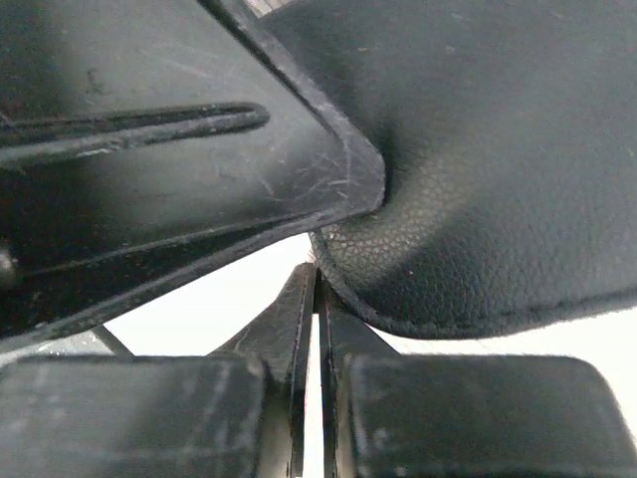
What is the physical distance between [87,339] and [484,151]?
184mm

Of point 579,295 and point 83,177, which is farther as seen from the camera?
point 579,295

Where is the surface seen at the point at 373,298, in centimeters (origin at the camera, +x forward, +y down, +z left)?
(11.8, 1.6, -1.5)

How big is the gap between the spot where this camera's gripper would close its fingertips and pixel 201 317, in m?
0.055

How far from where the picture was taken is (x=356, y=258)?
0.119 meters

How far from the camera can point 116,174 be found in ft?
0.212

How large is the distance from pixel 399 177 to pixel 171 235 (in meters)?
0.065

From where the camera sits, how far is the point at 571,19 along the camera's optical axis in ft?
0.329

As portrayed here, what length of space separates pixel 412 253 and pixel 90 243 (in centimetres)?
7.9

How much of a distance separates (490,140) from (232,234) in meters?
0.072

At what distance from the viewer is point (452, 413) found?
32mm

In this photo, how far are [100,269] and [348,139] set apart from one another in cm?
5.3

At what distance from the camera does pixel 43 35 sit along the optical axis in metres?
0.055

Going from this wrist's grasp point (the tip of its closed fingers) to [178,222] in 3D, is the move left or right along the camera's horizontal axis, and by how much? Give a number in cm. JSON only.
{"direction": "left", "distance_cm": 2.4}

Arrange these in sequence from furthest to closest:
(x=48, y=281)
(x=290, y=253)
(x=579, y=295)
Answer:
1. (x=290, y=253)
2. (x=579, y=295)
3. (x=48, y=281)

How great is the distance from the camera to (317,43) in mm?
120

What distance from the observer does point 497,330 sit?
0.366ft

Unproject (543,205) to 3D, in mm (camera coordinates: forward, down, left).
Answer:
(108, -8, -57)

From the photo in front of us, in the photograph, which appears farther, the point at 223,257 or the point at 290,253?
the point at 290,253

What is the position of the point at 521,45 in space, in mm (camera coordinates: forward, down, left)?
(104, -48, -50)

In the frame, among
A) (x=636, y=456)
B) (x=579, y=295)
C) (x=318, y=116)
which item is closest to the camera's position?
(x=636, y=456)

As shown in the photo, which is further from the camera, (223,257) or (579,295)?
(579,295)

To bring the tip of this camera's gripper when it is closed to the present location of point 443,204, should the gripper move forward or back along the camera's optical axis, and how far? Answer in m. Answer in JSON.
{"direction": "back", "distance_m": 0.036}

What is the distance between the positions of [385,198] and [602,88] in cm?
5.8

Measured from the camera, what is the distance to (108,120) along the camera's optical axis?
0.062 m

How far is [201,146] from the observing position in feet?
0.236

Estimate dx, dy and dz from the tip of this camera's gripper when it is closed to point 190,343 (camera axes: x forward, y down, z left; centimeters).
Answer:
(3.1, 2.6, 5.3)
